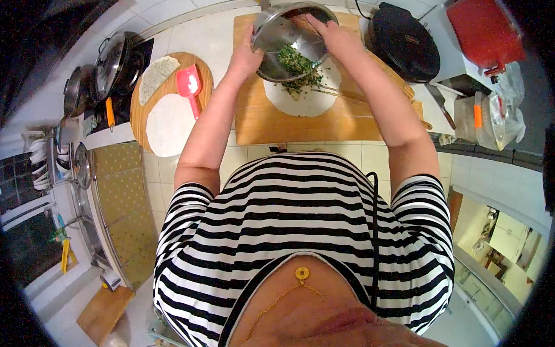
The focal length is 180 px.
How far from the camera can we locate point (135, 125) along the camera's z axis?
60.7 centimetres

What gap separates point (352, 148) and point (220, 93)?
1.241 m

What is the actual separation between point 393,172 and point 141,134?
88.1 cm

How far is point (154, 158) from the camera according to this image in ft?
4.561

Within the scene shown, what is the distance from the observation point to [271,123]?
0.595m

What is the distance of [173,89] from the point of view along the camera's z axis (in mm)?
580

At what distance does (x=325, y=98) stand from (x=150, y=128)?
0.693 m

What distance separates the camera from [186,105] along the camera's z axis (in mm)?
587

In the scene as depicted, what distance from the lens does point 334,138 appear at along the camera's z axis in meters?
0.601

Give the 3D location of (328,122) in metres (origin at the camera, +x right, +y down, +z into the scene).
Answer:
(0.172, -0.170, 0.585)

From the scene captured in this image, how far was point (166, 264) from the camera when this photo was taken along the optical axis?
171 mm

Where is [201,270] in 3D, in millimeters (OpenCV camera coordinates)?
(-83, 107, 169)

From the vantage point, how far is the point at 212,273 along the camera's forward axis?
0.546 ft

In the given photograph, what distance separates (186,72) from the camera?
569 mm

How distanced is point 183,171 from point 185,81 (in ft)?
1.524

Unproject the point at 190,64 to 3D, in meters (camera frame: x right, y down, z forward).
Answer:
(-0.344, -0.426, 0.565)

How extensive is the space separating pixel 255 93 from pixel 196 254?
0.542m

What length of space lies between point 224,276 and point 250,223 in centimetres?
7.1
